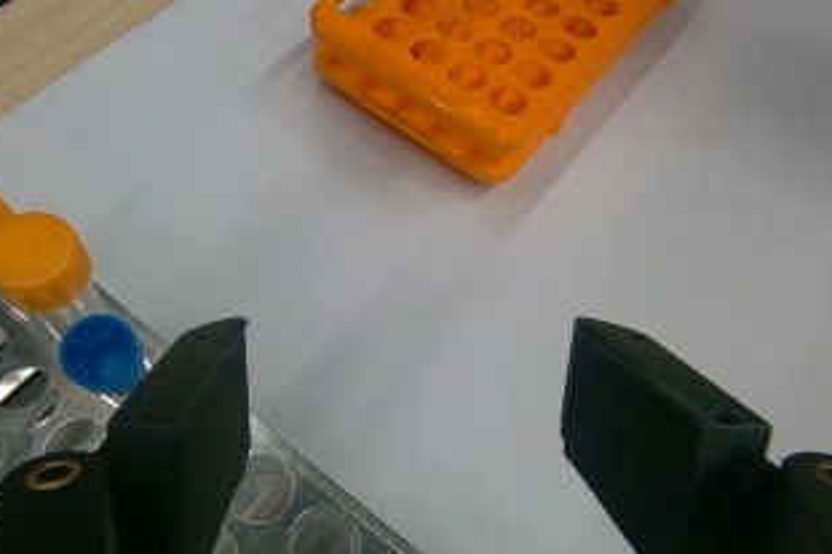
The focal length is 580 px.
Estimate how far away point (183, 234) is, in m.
0.277
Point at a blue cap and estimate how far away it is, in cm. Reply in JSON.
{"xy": [102, 354], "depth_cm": 12.3}
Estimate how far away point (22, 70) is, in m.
0.342
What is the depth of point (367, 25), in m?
0.275
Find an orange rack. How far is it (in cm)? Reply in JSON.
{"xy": [472, 70], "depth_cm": 27.1}
